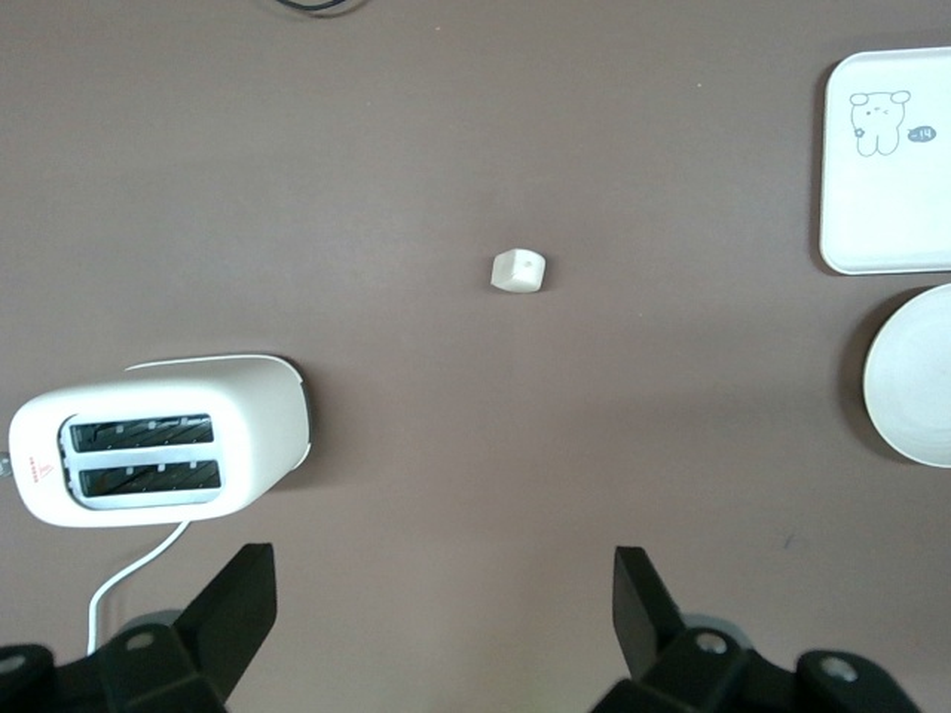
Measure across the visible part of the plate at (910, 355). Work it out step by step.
Actual size ≈ 16.7 cm
Edge pixels: (907, 303), (907, 456)
Size in pixels = 456 - 303 = 153 px
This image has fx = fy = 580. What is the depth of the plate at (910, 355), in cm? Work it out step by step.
Depth = focal length · actual size / size in pixels = 580 · 16.7 / 153 = 63.3 cm
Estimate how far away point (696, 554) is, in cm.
66.1
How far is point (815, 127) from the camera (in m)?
0.592
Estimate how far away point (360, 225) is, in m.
0.619
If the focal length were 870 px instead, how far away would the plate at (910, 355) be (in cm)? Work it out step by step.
Depth = focal length · actual size / size in pixels = 870 · 16.7 / 153 = 95.0 cm
